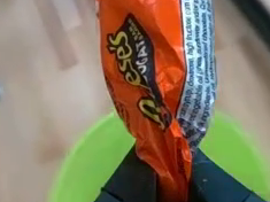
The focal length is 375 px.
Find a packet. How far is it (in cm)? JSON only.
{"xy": [159, 80], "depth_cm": 8.6}
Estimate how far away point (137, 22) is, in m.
0.089
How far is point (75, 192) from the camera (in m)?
0.270
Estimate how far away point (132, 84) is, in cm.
9.1
